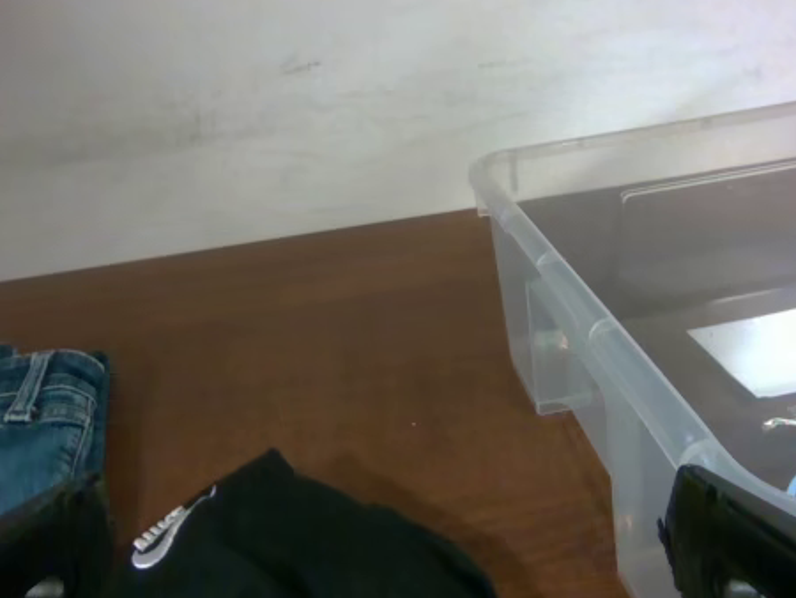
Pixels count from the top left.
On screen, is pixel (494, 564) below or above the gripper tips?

below

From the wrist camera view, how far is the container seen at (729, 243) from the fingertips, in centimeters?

~37.0 cm

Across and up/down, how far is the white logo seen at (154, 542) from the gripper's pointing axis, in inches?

3.8 in to the left, 4.8 in down

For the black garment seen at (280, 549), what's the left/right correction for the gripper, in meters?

0.047 m to the left

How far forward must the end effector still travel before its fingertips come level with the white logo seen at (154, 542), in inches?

~3.7 in

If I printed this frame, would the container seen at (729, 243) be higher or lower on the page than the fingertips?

higher

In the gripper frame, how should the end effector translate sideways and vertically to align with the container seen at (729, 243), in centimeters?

22.4 cm to the right, 6.3 cm down

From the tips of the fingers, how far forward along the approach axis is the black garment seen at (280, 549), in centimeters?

~9.7 cm

